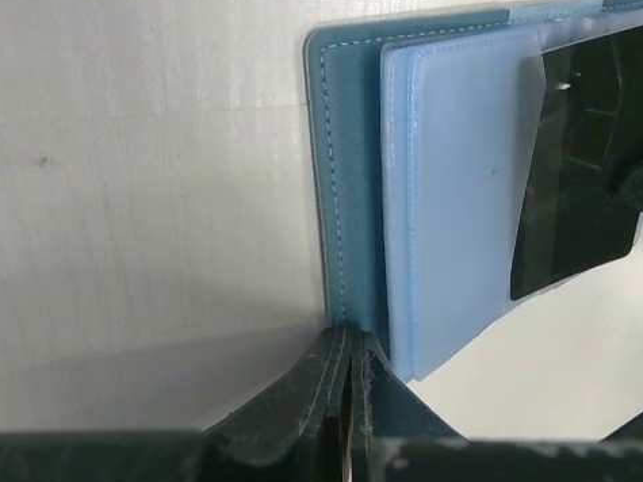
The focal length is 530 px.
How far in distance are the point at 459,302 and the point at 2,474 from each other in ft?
0.46

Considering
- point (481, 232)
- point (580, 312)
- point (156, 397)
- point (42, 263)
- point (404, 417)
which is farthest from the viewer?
point (580, 312)

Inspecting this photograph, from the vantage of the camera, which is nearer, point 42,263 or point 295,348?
point 42,263

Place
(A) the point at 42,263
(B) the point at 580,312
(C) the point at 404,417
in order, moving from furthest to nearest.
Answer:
(B) the point at 580,312, (A) the point at 42,263, (C) the point at 404,417

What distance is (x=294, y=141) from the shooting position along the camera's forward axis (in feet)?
0.40

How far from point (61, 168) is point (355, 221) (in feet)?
0.21

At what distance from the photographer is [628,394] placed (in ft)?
1.00

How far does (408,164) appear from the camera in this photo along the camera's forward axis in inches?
4.97

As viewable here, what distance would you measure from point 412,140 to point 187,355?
0.240 ft

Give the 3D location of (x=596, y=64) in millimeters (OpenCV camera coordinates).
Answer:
(79, -51, 149)

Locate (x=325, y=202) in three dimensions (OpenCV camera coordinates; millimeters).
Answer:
(1, -9, 128)

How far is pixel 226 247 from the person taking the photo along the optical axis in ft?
0.40

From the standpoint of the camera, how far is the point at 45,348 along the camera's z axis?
109 mm

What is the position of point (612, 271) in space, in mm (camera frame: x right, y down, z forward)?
(132, 13, 228)

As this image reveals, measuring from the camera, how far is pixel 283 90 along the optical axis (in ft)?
0.38

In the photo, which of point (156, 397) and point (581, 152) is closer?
point (156, 397)

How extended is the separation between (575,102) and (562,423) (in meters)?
0.19

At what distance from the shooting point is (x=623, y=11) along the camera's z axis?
6.04 inches

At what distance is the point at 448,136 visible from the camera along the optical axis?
128mm

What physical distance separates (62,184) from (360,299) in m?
0.08

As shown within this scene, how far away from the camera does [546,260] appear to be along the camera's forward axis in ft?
0.57

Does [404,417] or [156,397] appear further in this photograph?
[156,397]

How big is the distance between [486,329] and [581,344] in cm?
8.2
